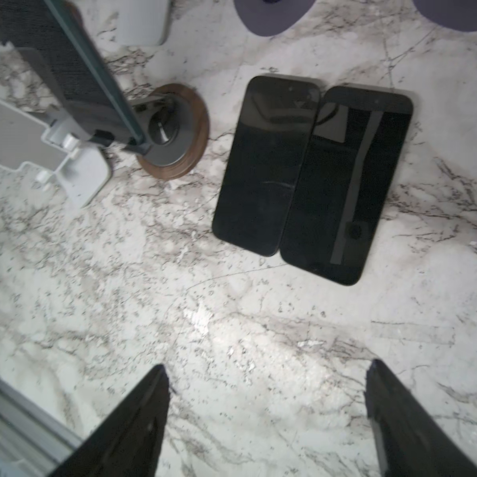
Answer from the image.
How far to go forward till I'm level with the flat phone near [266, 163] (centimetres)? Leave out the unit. 17.9
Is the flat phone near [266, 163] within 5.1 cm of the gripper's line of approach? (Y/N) Y
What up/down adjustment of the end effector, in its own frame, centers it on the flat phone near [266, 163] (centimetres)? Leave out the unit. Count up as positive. 2.8
